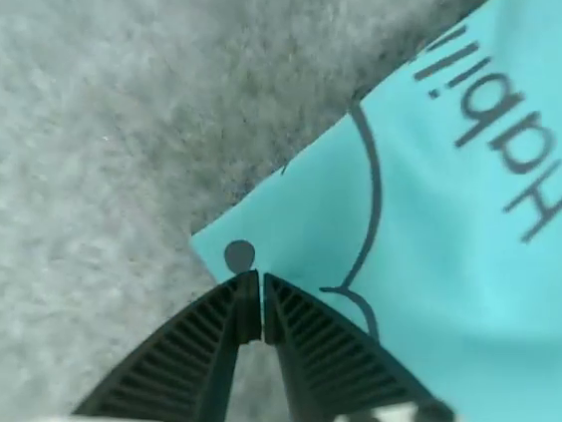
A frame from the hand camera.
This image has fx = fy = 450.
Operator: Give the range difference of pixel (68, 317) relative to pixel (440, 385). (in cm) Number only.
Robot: 3.5
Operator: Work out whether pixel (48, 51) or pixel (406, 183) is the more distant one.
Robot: pixel (48, 51)
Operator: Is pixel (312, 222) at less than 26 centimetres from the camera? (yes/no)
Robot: yes
